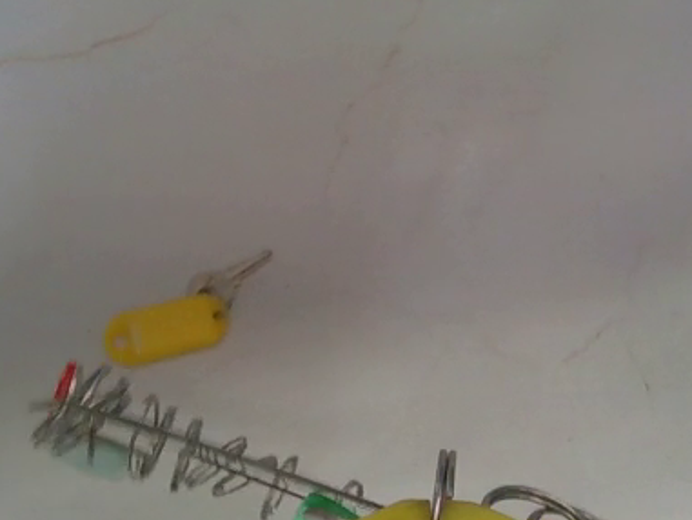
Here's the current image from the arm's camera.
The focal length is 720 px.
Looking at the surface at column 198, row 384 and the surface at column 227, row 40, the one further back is the surface at column 227, row 40.
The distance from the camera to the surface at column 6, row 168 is 12.3 in.
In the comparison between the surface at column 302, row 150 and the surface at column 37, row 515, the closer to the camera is the surface at column 37, row 515.
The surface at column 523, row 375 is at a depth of 12.6 in.
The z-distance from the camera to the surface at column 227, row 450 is 11.3 in.
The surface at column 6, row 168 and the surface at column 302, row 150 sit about 4.9 in from each other.
